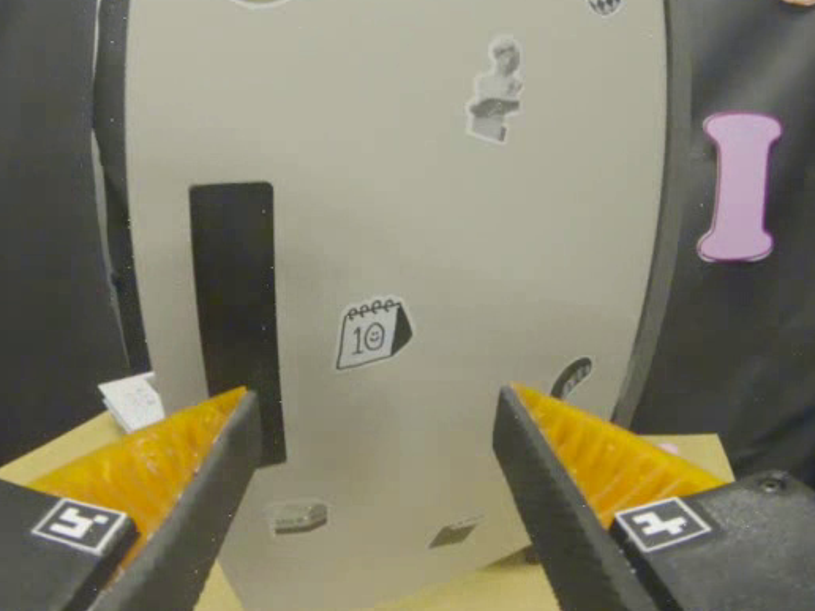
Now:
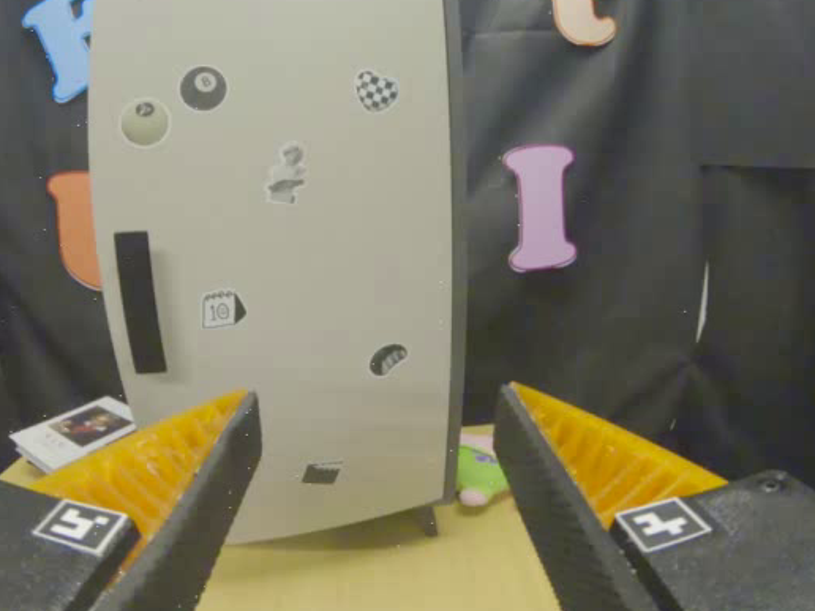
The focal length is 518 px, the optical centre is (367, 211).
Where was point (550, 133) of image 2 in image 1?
[756, 101]
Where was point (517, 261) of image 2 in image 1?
[706, 248]
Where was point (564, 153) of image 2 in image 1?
[772, 126]
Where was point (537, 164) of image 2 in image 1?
[741, 136]
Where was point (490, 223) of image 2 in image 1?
[684, 201]
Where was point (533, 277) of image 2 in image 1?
[721, 270]
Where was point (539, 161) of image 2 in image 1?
[743, 132]
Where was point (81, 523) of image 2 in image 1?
on the gripper
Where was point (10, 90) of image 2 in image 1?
hidden
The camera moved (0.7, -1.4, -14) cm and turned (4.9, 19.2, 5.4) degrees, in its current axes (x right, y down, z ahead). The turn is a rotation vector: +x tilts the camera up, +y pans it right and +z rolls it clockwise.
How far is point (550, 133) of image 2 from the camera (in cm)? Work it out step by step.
Same point in image 1: (756, 101)
Lens distortion: too large to triangulate
Depth ~ 108.0 cm
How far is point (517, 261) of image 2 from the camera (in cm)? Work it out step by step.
Same point in image 1: (706, 248)
Lens distortion: too large to triangulate
Depth ~ 110.1 cm
